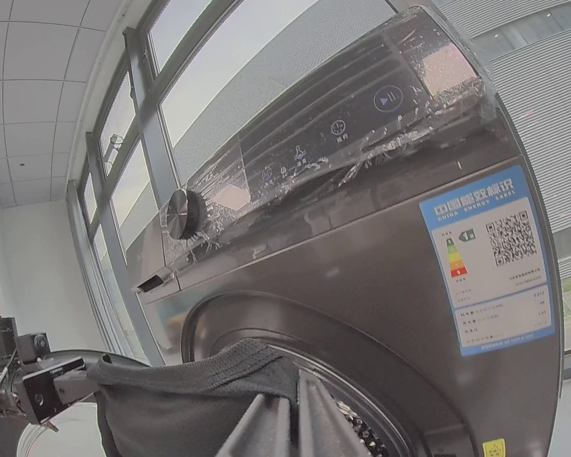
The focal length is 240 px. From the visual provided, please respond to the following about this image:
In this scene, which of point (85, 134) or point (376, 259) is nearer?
point (376, 259)

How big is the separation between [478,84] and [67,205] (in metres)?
4.835

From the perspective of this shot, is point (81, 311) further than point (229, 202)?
Yes

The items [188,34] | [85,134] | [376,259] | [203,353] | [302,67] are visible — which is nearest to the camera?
[376,259]

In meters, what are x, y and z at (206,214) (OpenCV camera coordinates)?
(-0.084, -0.015, 0.251)

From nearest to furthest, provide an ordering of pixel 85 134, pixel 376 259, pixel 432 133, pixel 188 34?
1. pixel 432 133
2. pixel 376 259
3. pixel 188 34
4. pixel 85 134

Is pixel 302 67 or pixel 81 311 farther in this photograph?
pixel 81 311

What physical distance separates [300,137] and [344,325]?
0.505 ft

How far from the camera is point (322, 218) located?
177 millimetres

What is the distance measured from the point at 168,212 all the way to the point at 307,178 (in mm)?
200

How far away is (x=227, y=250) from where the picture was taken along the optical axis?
0.795ft

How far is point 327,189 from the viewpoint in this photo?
0.552ft

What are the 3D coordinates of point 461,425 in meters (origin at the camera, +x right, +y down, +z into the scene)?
(0.146, 0.160, 0.132)

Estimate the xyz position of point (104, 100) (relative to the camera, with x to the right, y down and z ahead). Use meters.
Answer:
(-2.040, -1.478, 2.169)

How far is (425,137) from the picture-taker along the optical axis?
0.126 m

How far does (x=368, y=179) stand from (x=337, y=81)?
7.6 centimetres

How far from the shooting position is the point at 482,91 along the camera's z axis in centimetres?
10.1

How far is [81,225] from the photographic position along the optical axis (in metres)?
3.062

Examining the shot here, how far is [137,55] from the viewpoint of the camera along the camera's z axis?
1554 mm

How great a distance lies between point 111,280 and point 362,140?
12.297 feet

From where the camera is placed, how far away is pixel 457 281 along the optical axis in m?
0.130

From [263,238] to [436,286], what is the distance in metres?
0.142

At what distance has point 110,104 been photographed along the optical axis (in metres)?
2.087
